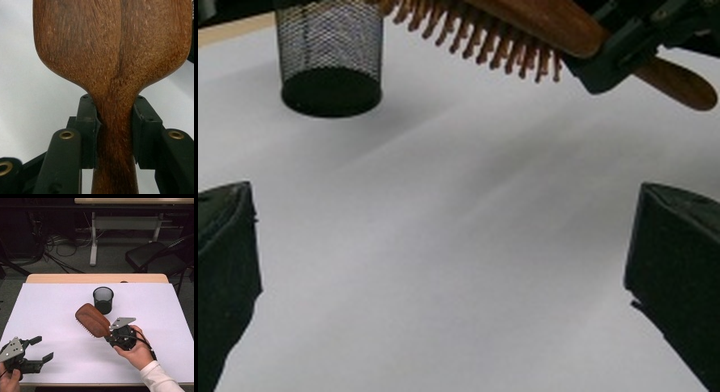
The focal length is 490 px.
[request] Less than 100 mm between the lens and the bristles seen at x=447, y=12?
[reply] no
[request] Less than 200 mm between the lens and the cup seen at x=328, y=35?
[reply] no
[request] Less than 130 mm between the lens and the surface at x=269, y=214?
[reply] no
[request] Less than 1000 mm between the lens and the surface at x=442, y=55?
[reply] yes
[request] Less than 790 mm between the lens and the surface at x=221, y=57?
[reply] yes
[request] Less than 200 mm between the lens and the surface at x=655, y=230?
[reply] yes
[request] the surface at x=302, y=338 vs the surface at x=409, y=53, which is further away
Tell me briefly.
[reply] The surface at x=409, y=53, by depth.
